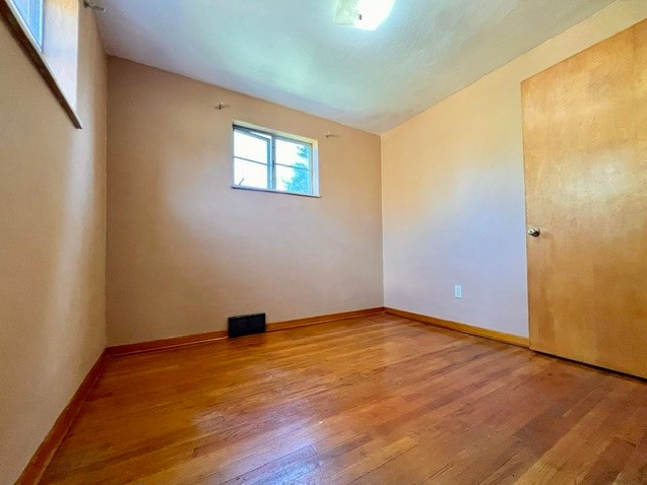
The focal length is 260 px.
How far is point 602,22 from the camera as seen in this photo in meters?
1.68

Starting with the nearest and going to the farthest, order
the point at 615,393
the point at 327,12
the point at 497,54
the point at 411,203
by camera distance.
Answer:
the point at 615,393
the point at 327,12
the point at 497,54
the point at 411,203

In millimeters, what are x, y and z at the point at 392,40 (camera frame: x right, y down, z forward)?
(509, -1495, 1904)

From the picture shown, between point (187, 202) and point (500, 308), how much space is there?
2840 millimetres

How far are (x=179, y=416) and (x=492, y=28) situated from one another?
3.03 metres

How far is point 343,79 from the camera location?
2.34 m

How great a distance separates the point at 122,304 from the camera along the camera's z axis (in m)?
1.99

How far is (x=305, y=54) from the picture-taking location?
6.70ft

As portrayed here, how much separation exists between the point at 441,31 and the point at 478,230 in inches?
63.1

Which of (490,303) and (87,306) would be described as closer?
(87,306)

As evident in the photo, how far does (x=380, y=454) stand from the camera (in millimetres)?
931

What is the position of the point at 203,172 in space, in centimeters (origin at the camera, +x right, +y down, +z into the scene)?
(-108, -63, 232)

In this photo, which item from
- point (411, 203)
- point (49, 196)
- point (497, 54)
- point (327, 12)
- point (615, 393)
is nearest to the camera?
point (49, 196)

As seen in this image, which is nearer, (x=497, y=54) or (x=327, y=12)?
(x=327, y=12)

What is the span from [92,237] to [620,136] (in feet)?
10.8

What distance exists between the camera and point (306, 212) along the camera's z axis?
2.86 meters

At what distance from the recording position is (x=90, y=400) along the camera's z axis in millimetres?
1326

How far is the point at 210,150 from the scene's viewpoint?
2.36 meters

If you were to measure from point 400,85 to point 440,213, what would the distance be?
131 centimetres

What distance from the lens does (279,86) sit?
2434 mm

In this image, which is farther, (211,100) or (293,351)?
(211,100)

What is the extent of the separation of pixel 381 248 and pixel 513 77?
209 cm

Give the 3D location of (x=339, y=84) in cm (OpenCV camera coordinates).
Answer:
(15, -148, 242)
